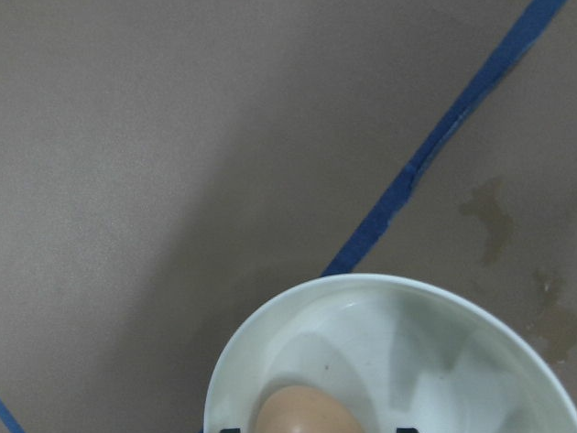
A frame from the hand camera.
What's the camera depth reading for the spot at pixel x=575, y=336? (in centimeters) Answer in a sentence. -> In this image, the depth of the spot at pixel x=575, y=336 is roughly 15.4 cm.
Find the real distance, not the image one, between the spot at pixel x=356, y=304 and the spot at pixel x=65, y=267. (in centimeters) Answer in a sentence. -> Going straight from the spot at pixel x=356, y=304 to the spot at pixel x=65, y=267 covers 17.4 cm.
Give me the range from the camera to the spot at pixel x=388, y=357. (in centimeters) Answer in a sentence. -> The camera is separated from the spot at pixel x=388, y=357 by 17.7 cm.
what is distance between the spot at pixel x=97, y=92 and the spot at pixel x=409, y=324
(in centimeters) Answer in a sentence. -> The spot at pixel x=97, y=92 and the spot at pixel x=409, y=324 sit about 20.1 cm from each other.
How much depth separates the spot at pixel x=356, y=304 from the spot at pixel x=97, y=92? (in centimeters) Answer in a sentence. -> Behind the spot at pixel x=356, y=304, at a greater camera distance, sits the spot at pixel x=97, y=92, by 5.6 cm.
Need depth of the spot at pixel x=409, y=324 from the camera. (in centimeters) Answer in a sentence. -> The distance from the camera to the spot at pixel x=409, y=324 is 17.3 cm.
